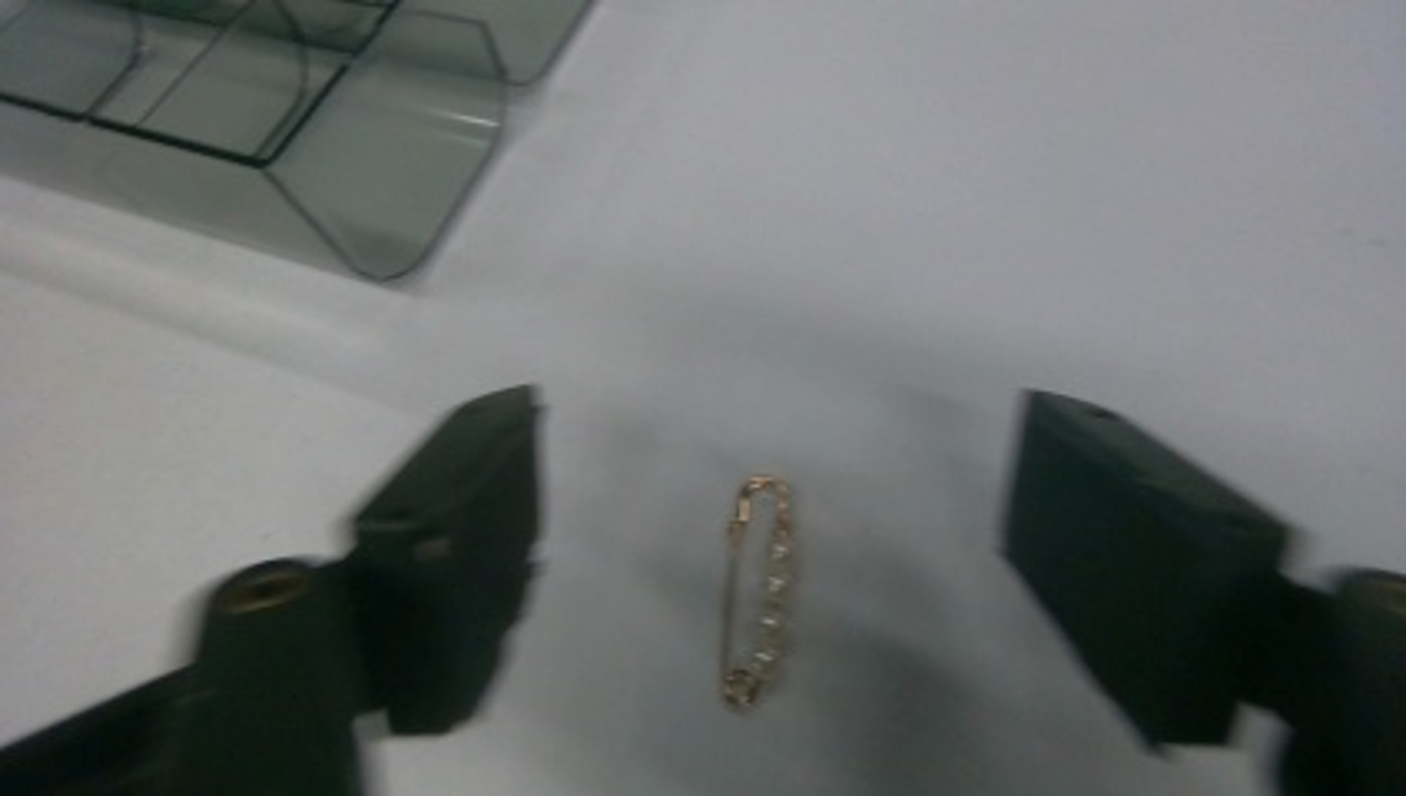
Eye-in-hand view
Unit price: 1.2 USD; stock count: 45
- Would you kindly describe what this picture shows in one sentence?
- A gold safety pin with a row of small beads lies on a pale surface between two dark gripper fingers, with a clear plastic container at the upper left.
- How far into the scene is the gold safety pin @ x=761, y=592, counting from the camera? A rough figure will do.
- 5 inches.
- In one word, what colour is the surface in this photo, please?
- White
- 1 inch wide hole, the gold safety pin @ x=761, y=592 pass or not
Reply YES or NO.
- YES
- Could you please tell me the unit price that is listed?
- The unit price is 1.2 USD.
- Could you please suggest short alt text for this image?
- Safety pin between dark gripper fingers
